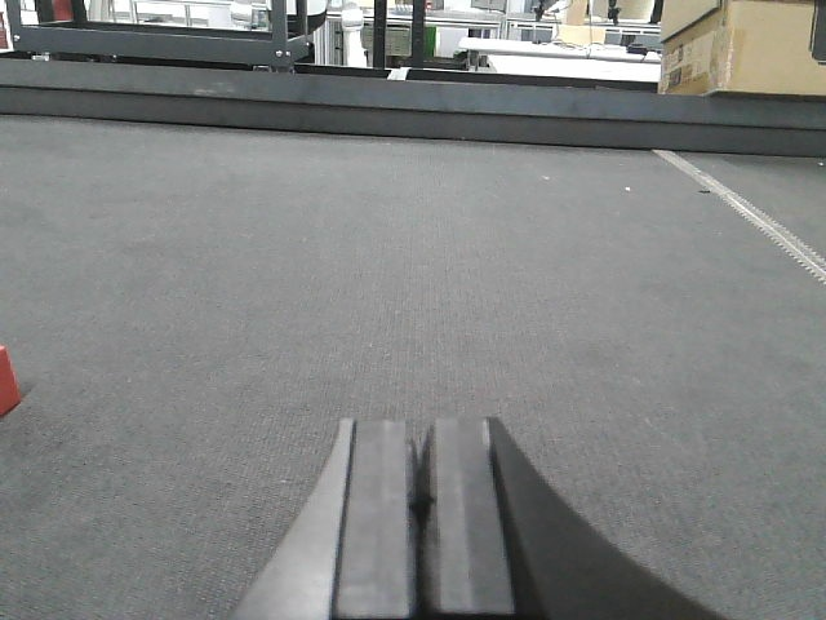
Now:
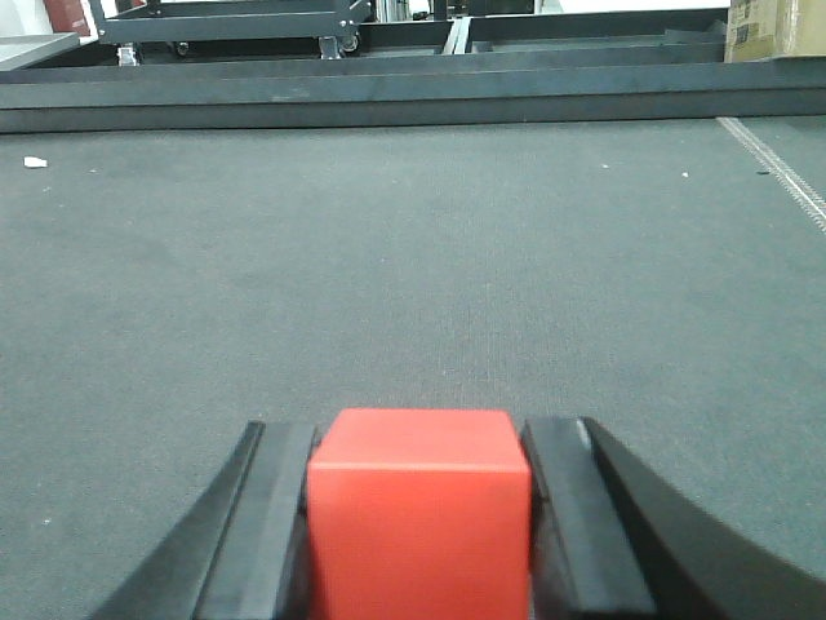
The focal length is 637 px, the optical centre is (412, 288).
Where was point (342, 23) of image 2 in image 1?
[278, 53]
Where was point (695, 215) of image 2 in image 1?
[641, 221]
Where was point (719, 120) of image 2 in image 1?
[655, 152]
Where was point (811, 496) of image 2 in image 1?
[811, 479]
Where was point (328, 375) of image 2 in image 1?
[225, 342]
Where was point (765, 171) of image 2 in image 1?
[707, 190]
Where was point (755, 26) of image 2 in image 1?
[688, 67]
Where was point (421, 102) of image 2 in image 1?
[356, 109]
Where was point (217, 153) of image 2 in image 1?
[124, 139]
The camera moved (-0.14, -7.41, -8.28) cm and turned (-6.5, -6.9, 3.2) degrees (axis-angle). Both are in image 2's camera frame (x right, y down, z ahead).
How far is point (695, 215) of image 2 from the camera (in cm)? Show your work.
Match in image 1: (641, 221)
Lens distortion: small
Corrected for the turn = (641, 221) rotated by (6.5, 6.9, -3.2) degrees = (731, 125)
Disparity in y = 125 - 215 = -90 px
Pixels from centre = 125 - 288 = -163 px
Depth = (focal length * move down - pixels from centre * move ahead) / disparity = (637 * (-7.41) - (-163) * (-8.28)) / (-90) = (-4720.17 - 1349.64) / (-90) = -6069.81 / (-90) = 67.4 cm
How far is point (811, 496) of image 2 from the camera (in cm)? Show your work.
Match in image 1: (811, 479)
Lens distortion: small
Corrected for the turn = (811, 479) rotated by (6.5, 6.9, -3.2) degrees = (923, 390)
Disparity in x = 923 - 811 = 112 px
Pixels from centre = 923 - 412 = 511 px
Depth = (focal length * move right - pixels from centre * move ahead) / disparity = (637 * (-0.14) - 511 * (-8.28)) / 112 = (-89.18 - (-4231.08)) / 112 = 4141.9 / 112 = 37.0 cm
